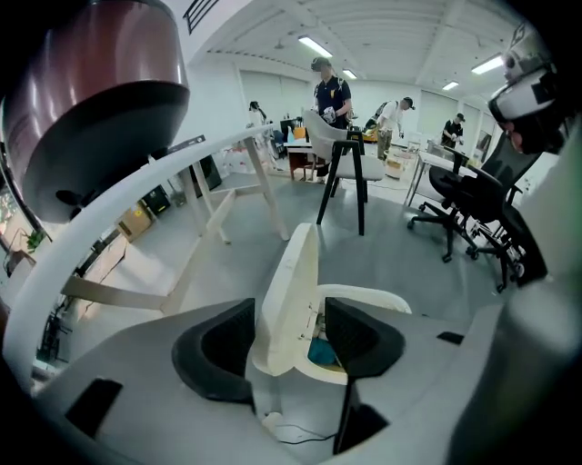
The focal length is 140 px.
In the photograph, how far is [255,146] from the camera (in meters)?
0.579

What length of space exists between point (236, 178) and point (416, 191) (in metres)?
2.504

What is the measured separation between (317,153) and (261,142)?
2.329m

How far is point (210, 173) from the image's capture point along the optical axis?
186.0 centimetres

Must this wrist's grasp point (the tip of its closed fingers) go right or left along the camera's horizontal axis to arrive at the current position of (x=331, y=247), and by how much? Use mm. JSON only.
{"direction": "right", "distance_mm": 254}

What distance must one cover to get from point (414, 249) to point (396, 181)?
195.3 centimetres

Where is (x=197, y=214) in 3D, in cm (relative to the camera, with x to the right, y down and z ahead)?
(-34.4, -6.2, 43.8)

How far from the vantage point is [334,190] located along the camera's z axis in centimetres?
129.3

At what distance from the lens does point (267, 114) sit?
2999 mm

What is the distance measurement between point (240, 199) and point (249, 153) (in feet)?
3.462

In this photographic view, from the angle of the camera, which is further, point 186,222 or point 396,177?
point 396,177

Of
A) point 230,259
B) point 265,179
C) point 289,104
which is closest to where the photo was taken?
point 265,179

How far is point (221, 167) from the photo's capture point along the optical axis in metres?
2.188

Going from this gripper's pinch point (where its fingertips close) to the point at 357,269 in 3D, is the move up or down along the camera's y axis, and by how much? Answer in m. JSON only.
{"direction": "down", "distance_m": 0.171}

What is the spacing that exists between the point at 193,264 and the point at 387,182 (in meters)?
2.793

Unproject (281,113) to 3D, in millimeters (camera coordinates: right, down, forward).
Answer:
(-331, -3487, 3300)

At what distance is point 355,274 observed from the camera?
29.16 inches

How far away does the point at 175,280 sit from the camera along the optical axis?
0.331 metres

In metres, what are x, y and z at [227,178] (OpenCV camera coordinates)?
(-1.188, -0.983, 2.284)

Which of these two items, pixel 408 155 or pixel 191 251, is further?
pixel 408 155

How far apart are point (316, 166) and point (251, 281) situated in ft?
5.012

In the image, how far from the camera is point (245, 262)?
2.951ft

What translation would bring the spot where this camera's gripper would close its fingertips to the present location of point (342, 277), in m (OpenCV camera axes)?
(0.277, 0.209, 0.631)

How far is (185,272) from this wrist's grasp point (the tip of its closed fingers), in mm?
439

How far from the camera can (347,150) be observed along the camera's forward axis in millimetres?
968

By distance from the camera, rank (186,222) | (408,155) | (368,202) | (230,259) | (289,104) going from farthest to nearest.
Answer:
(289,104), (408,155), (186,222), (368,202), (230,259)

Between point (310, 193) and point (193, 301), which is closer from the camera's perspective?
point (193, 301)
